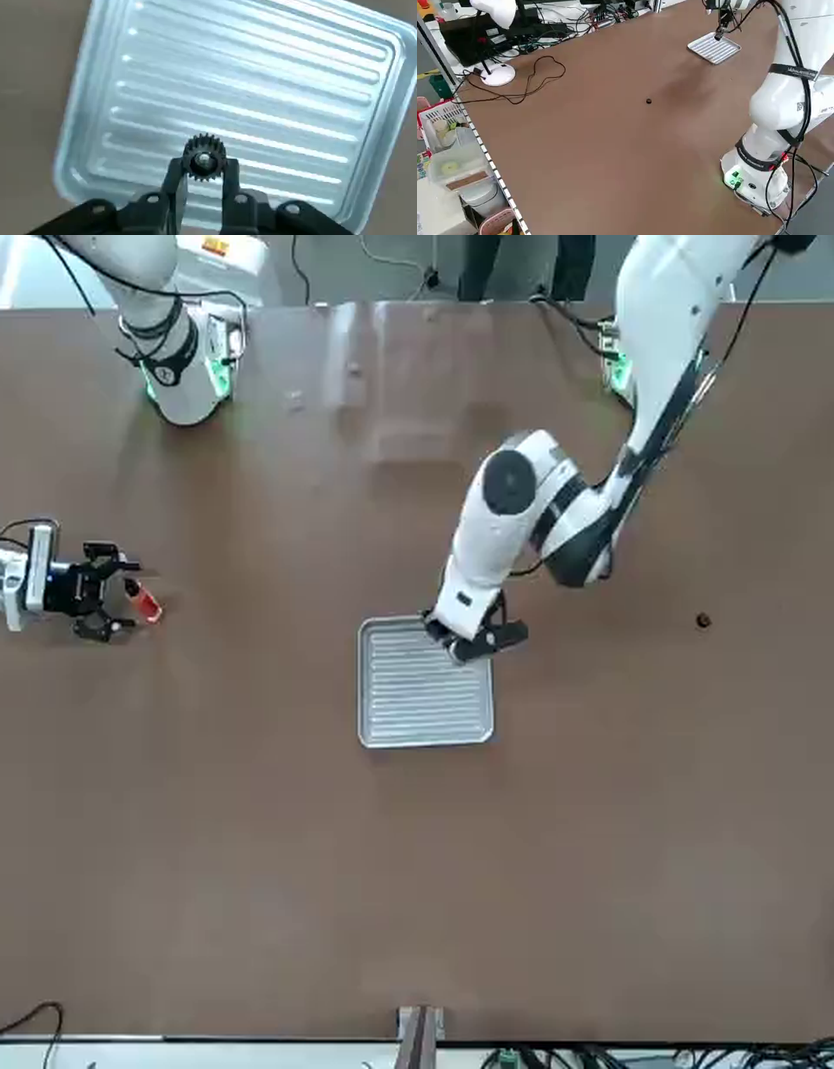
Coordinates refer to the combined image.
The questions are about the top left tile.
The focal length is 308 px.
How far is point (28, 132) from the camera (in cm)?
21.7
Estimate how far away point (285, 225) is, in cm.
9.9
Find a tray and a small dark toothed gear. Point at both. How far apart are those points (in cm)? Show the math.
Tray: pixel (245, 71), depth ≈ 23.2 cm
Small dark toothed gear: pixel (203, 160), depth ≈ 14.6 cm
Offset across the image ≈ 5.1 cm
Depth offset = 23.2 - 14.6 = 8.6 cm
Total distance = √(offset across the image² + depth offset²) = √(5.1² + 8.6²) = 10.0 cm
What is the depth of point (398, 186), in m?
0.27
